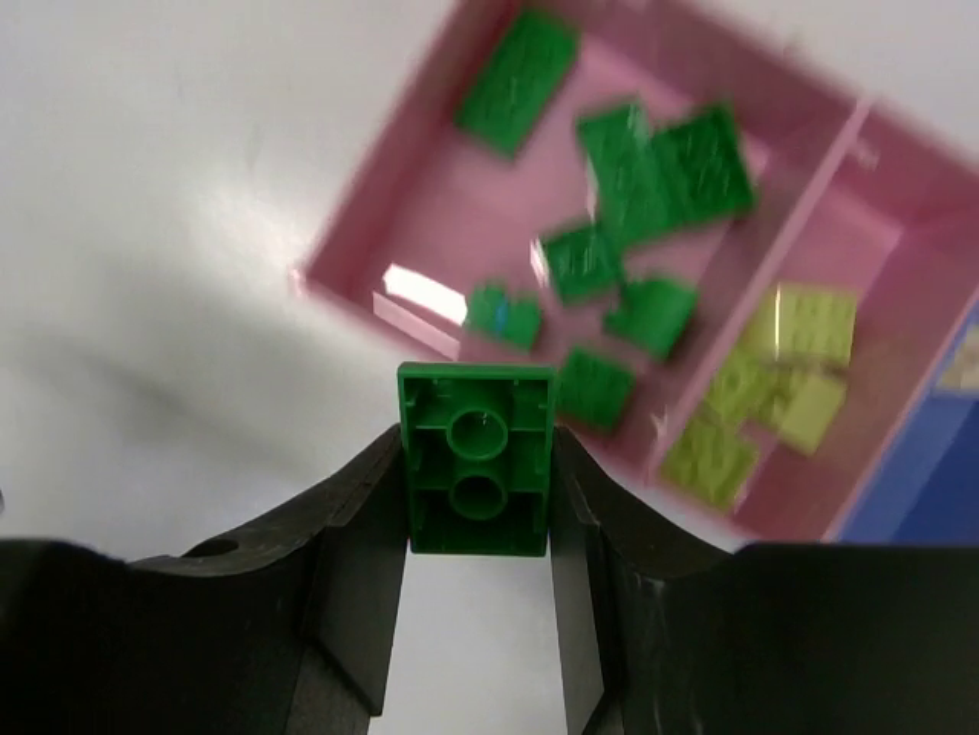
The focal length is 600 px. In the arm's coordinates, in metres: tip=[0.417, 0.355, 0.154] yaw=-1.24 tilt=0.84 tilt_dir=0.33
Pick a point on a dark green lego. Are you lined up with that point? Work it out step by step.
Dark green lego: pixel (476, 457)
Going straight down, the gripper lands at: (479, 440)
Error right in the image ≈ 0.000 m
Error up in the image ≈ 0.000 m
Image right, in the arm's axes = (cos(yaw), sin(yaw)) = (cos(-1.24), sin(-1.24)) = (0.325, -0.946)
Image up, in the arm's axes = (-sin(yaw), cos(yaw)) = (0.946, 0.325)
Move = error right × image right + error up × image up = 0.000 × (0.325, -0.946) + 0.000 × (0.946, 0.325) = (0.000, 0.000) m
Goal = tip + move = (0.417, 0.355) + (0.000, 0.000) = (0.417, 0.355) m
Length of the move = √(0.000² + 0.000²) = 0.000 m
Lined up (within 0.02 m)? 0.000 < 0.02, so yes
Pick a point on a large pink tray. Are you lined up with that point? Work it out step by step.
Large pink tray: pixel (403, 228)
Going straight down, the gripper lands at: (479, 440)
Error right in the image ≈ -0.043 m
Error up in the image ≈ 0.079 m
Image right, in the arm's axes = (cos(yaw), sin(yaw)) = (cos(-1.24), sin(-1.24)) = (0.325, -0.946)
Image up, in the arm's axes = (-sin(yaw), cos(yaw)) = (0.946, 0.325)
Move = error right × image right + error up × image up = -0.043 × (0.325, -0.946) + 0.079 × (0.946, 0.325) = (0.061, 0.066) m
Goal = tip + move = (0.417, 0.355) + (0.061, 0.066) = (0.478, 0.421) m
Length of the move = √(0.061² + 0.066²) = 0.090 m
Lined up (within 0.02 m)? 0.090 ≥ 0.02, so no
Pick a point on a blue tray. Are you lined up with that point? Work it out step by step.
Blue tray: pixel (932, 460)
Going straight down, the gripper lands at: (479, 440)
Error right in the image ≈ 0.210 m
Error up in the image ≈ -0.030 m
Image right, in the arm's axes = (cos(yaw), sin(yaw)) = (cos(-1.24), sin(-1.24)) = (0.325, -0.946)
Image up, in the arm's axes = (-sin(yaw), cos(yaw)) = (0.946, 0.325)
Move = error right × image right + error up × image up = 0.210 × (0.325, -0.946) + (-0.030) × (0.946, 0.325) = (0.040, -0.208) m
Goal = tip + move = (0.417, 0.355) + (0.040, -0.208) = (0.457, 0.147) m
Length of the move = √(0.040² + (-0.208)²) = 0.212 m
Lined up (within 0.02 m)? 0.212 ≥ 0.02, so no
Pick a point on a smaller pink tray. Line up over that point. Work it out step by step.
Smaller pink tray: pixel (903, 230)
Going straight down, the gripper lands at: (479, 440)
Error right in the image ≈ 0.195 m
Error up in the image ≈ 0.079 m
Image right, in the arm's axes = (cos(yaw), sin(yaw)) = (cos(-1.24), sin(-1.24)) = (0.325, -0.946)
Image up, in the arm's axes = (-sin(yaw), cos(yaw)) = (0.946, 0.325)
Move = error right × image right + error up × image up = 0.195 × (0.325, -0.946) + 0.079 × (0.946, 0.325) = (0.138, -0.159) m
Goal = tip + move = (0.417, 0.355) + (0.138, -0.159) = (0.555, 0.196) m
Length of the move = √(0.138² + (-0.159)²) = 0.211 m
Lined up to begin with (within 0.02 m)? 0.211 ≥ 0.02, so no
